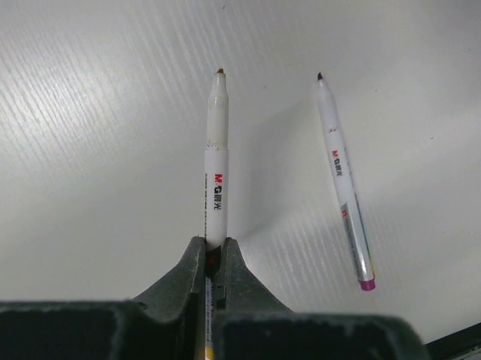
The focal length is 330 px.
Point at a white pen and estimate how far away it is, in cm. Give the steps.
Position in the image: (336, 146)
Opposite edges: (319, 74), (369, 290)
Size in the image = sqrt((369 - 319)^2 + (290 - 74)^2) = 222 px
Physical size ≈ 13.2 cm
Distance from the camera = focal length * physical size / size in the image = 330 * 13.2 / 222 = 19.6 cm
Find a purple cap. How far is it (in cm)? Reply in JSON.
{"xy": [367, 284], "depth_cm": 20.4}
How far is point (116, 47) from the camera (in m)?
0.180
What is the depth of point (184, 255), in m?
0.115
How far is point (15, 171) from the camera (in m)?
0.189
